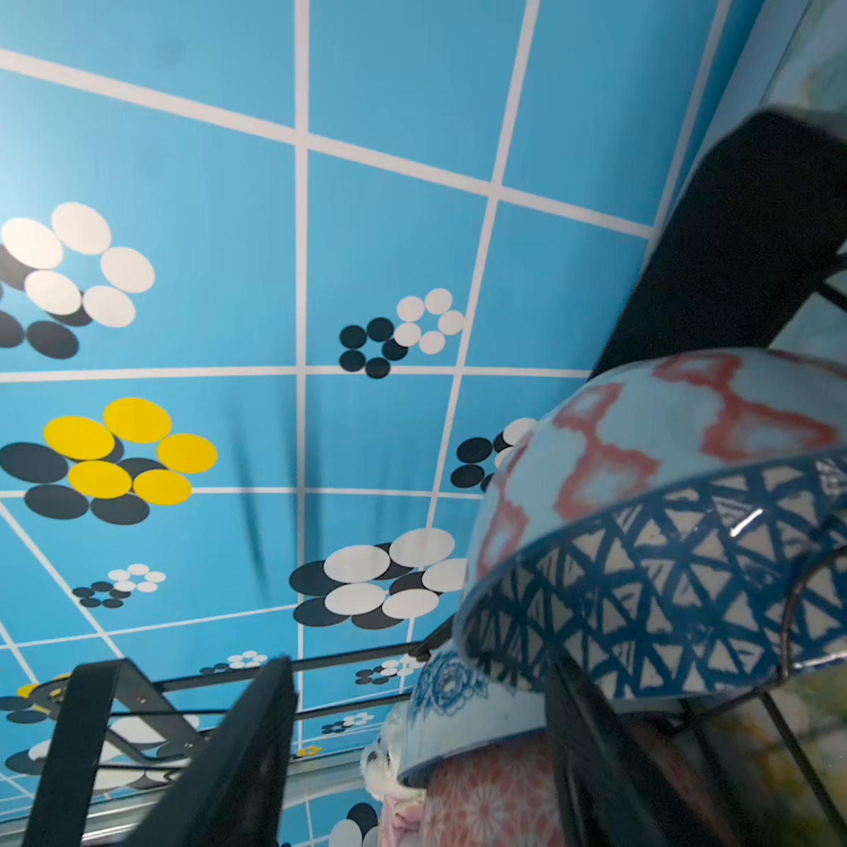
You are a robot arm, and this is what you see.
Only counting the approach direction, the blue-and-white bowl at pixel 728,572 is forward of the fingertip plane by 0.05 m.
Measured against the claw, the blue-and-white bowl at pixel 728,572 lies right.
